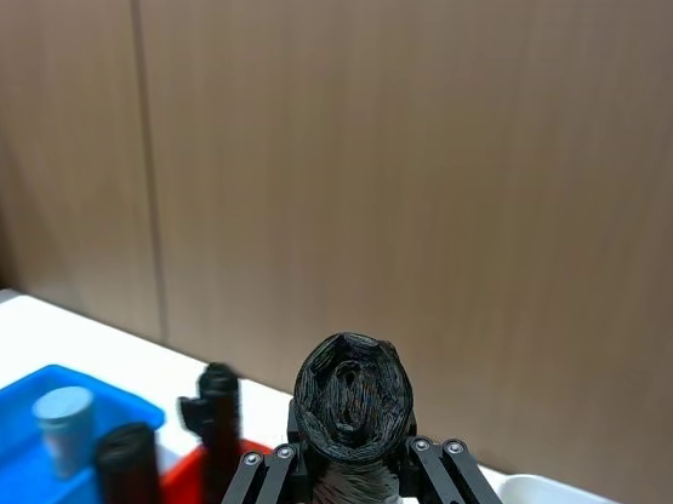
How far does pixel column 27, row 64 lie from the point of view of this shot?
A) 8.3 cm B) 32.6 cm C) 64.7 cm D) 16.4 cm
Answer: C) 64.7 cm
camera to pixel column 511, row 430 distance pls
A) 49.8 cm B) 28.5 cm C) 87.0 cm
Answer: A) 49.8 cm
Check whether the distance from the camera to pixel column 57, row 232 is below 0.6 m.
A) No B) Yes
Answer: A) No
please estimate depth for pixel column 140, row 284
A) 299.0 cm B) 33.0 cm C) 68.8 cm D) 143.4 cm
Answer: C) 68.8 cm
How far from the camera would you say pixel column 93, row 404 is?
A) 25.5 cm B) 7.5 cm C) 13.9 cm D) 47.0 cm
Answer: D) 47.0 cm
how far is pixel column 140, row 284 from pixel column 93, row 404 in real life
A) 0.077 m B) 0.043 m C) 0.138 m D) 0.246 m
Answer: D) 0.246 m
